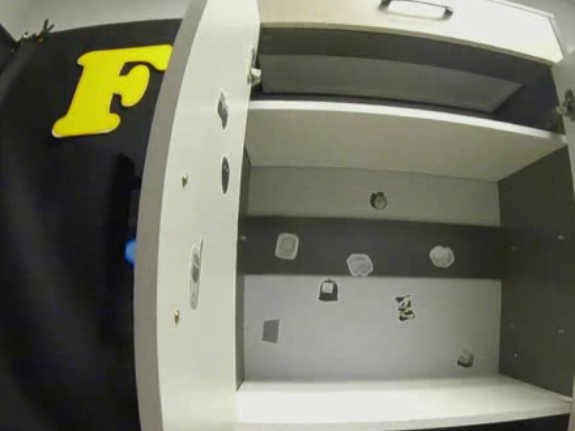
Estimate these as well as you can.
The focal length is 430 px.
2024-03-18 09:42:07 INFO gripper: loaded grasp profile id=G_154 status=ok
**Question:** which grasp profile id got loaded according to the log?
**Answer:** G_154

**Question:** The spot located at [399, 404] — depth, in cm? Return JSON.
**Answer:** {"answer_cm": 47.4}

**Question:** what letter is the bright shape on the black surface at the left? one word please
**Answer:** f

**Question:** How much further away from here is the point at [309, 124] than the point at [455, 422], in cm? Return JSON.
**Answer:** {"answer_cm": 22.3}

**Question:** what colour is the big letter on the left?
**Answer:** bright yellow

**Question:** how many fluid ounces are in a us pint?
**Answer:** there are 16 us fluid ounces in a us pint.

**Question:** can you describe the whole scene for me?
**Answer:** an open white cabinet fills most of the view, with a shelf inside and a dark band across its back. small sticker-like cutouts are stuck on the back and on the open door. to the left there's a black surface with a bright letter on it.

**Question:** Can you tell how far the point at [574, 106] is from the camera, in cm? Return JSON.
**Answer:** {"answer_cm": 49.5}

